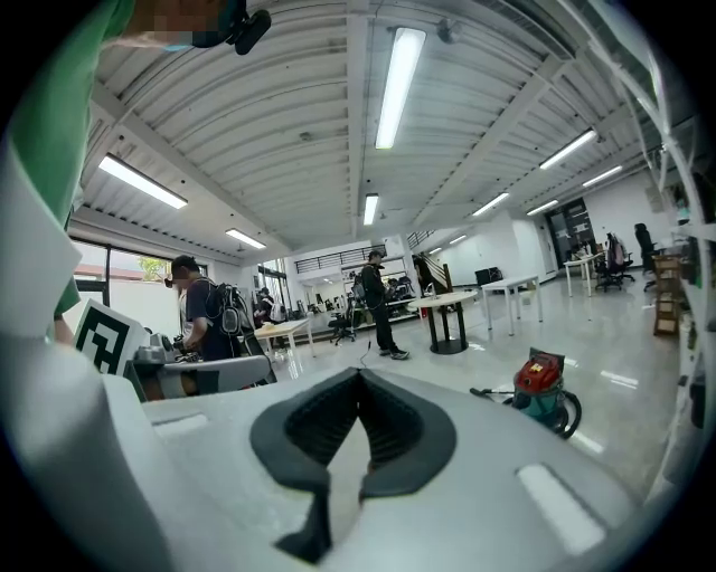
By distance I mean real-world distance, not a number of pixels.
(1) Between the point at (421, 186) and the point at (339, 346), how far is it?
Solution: distance from the point at (339, 346) to the point at (421, 186) is roughly 3.72 metres
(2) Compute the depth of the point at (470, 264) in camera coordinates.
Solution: In camera coordinates, the point at (470, 264) has a depth of 4.92 metres.
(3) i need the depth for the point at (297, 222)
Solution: The estimated depth of the point at (297, 222) from the camera is 3.45 metres.
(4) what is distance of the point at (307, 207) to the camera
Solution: The camera sees the point at (307, 207) at a depth of 2.96 metres.
